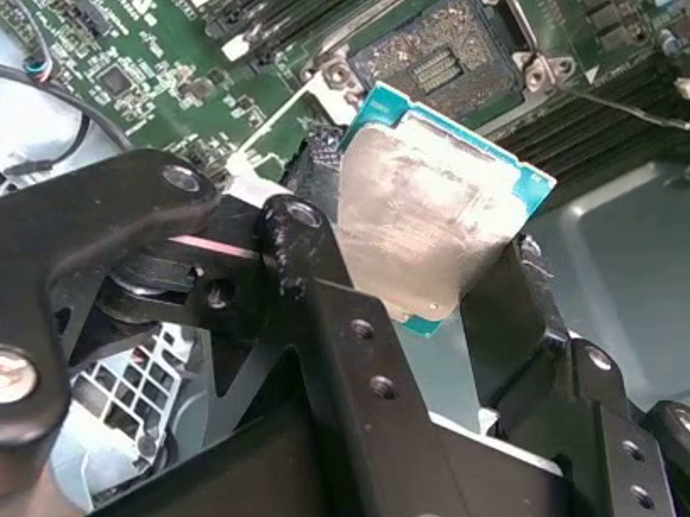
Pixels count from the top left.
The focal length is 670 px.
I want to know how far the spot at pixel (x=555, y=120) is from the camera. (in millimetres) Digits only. 295
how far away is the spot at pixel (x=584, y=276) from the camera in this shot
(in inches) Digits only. 11.2
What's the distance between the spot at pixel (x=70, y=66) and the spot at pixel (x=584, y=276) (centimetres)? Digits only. 24.1
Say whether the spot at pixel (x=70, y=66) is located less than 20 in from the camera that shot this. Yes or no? Yes
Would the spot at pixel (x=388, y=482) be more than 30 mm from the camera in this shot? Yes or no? Yes
